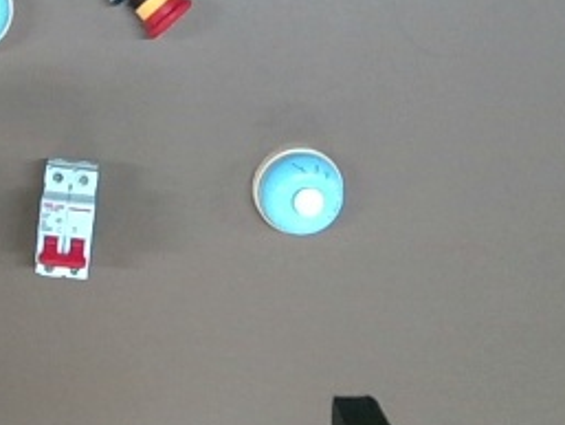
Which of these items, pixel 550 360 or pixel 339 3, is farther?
pixel 550 360

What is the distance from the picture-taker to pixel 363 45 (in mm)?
622

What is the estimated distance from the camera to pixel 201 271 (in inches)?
25.33

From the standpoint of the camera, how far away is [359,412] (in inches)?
5.85

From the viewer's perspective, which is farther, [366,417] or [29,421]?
[29,421]

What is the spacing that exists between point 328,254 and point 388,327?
0.246 ft

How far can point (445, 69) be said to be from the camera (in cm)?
63.8

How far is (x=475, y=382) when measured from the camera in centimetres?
70.9

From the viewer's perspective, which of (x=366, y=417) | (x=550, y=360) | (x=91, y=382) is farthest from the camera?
(x=550, y=360)

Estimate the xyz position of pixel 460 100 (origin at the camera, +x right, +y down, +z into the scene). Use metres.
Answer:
(0.128, -0.084, 0.647)

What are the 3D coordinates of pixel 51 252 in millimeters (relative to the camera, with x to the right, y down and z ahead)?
(-151, 26, 551)

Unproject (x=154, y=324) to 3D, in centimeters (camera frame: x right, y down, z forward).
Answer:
(-9.7, 8.3, 64.7)

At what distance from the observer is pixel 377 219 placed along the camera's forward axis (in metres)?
0.66

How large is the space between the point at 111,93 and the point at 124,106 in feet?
0.04

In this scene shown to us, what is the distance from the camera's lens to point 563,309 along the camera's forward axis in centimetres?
70.7

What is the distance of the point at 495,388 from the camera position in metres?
0.71

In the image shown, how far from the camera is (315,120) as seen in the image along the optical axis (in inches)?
24.80

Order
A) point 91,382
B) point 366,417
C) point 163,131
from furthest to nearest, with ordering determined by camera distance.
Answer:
point 91,382 → point 163,131 → point 366,417

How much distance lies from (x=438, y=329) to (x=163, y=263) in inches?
8.55

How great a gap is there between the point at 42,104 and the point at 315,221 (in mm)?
209

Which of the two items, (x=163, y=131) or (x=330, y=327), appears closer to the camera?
(x=163, y=131)

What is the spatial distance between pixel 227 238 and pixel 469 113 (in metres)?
0.20

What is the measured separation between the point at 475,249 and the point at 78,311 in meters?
0.30
